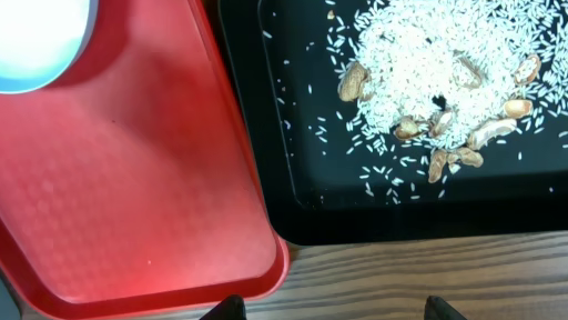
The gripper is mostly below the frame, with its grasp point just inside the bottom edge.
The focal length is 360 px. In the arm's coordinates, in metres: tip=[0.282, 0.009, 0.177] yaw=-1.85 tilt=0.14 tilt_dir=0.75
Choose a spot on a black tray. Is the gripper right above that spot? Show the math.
Black tray: pixel (498, 201)
Where the gripper would land: (364, 141)
Offset right in the image ≈ 0.100 m
Offset up in the image ≈ -0.041 m
Image right, in the arm's axes = (cos(yaw), sin(yaw)) = (cos(-1.85), sin(-1.85)) = (-0.276, -0.961)
Image up, in the arm's axes = (-sin(yaw), cos(yaw)) = (0.961, -0.276)
Move = offset right * image right + offset up * image up = 0.100 * (-0.276, -0.961) + (-0.041) * (0.961, -0.276) = (-0.067, -0.085) m
Target = tip + move = (0.282, 0.009) + (-0.067, -0.085) = (0.215, -0.076) m
Length of the move = sqrt((-0.067)^2 + (-0.085)^2) = 0.108 m
Lined up (within 0.02 m)? 0.108 >= 0.02, so no
